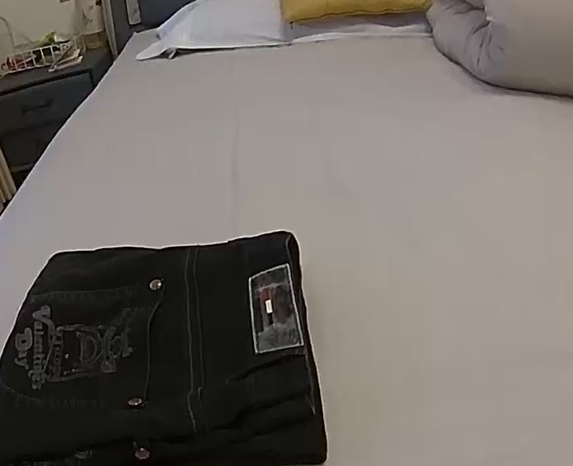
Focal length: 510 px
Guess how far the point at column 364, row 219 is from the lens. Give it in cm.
54.0 centimetres
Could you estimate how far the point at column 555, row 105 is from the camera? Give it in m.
0.834 metres
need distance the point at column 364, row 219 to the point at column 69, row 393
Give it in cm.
34.8 centimetres
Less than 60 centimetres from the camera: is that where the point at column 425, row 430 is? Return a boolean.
True
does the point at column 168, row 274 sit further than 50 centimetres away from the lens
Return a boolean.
False
